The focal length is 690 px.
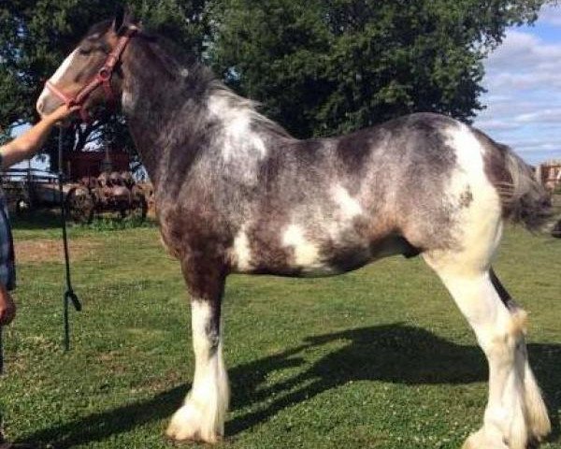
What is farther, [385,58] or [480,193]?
[385,58]

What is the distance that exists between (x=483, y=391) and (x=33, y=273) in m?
9.44

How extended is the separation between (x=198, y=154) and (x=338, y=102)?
29845 millimetres

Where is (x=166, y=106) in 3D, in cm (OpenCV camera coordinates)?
(-82, -86, 497)

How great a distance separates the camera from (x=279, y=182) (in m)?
4.57

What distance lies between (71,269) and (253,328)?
6.44m

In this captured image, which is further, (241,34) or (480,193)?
(241,34)

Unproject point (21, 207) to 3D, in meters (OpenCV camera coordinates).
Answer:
(-10.23, -0.68, 27.12)

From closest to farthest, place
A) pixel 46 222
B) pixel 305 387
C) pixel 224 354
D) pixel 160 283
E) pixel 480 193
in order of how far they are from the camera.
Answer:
pixel 480 193, pixel 305 387, pixel 224 354, pixel 160 283, pixel 46 222

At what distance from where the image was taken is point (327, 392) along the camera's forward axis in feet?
19.2

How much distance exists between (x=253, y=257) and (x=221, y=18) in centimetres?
3657

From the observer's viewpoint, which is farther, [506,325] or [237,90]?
[237,90]

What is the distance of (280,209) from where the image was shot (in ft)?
14.9

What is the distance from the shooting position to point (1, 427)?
488 cm

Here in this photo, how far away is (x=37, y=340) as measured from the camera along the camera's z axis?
24.4 ft

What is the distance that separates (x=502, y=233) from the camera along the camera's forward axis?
438cm

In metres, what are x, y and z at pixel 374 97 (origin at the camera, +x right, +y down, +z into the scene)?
(4.60, -6.21, 33.59)

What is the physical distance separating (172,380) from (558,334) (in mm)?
4772

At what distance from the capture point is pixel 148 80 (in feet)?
16.3

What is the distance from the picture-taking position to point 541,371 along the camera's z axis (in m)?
6.38

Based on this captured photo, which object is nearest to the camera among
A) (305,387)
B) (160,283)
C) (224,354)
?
(305,387)

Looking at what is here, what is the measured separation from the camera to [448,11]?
33781 mm

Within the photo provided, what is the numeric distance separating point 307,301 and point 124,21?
20.4 ft
